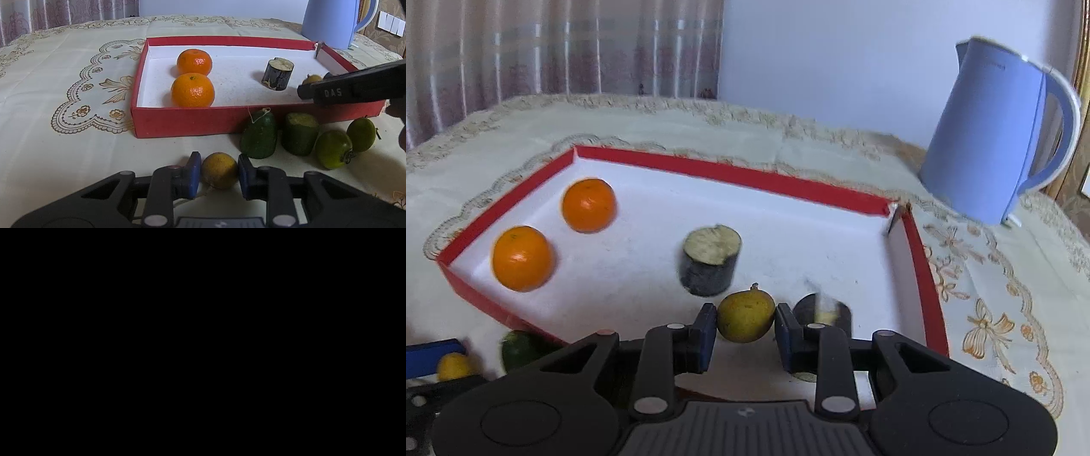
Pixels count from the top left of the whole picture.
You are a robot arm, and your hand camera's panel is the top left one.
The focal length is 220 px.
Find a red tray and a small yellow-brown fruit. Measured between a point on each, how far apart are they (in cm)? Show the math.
Red tray: at (180, 121), depth ≈ 18.3 cm
Small yellow-brown fruit: at (219, 170), depth ≈ 14.1 cm
Gap in the image plane ≈ 4.4 cm
Depth gap = 18.3 - 14.1 = 4.2 cm
Distance = √(gap in the image plane² + depth gap²) = √(4.4² + 4.2²) = 6.1 cm
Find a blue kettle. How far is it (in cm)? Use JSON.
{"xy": [334, 10], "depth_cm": 47.7}
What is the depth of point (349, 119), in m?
0.238
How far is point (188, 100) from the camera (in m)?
0.200
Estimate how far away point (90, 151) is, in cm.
16.6
